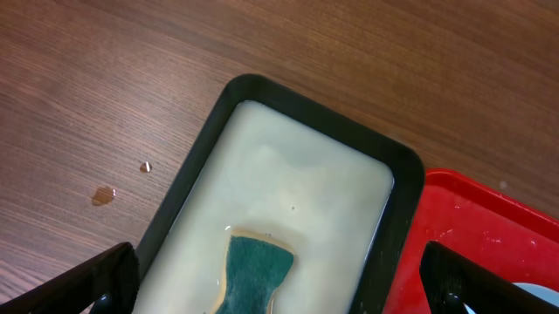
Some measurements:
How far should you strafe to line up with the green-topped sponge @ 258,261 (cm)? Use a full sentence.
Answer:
The lateral move that lines the hand up with the green-topped sponge @ 258,261 is 1.8 centimetres to the left.
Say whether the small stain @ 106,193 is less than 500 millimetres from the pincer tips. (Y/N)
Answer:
Y.
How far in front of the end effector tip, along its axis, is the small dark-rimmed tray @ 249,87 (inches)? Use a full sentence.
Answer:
Counting only the direction the gripper points, the small dark-rimmed tray @ 249,87 is ahead of the jaw tips by 7.2 inches.
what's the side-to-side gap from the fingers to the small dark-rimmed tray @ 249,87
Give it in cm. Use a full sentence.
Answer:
Lining my fingers up with the small dark-rimmed tray @ 249,87 takes a sideways move of 2.7 centimetres to the left.
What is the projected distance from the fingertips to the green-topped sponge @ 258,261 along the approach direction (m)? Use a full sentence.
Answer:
The axial distance from the jaws to the green-topped sponge @ 258,261 is 0.110 metres.
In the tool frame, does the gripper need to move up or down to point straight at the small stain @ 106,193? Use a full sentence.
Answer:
In the tool frame, the vertical direction toward the small stain @ 106,193 is down.
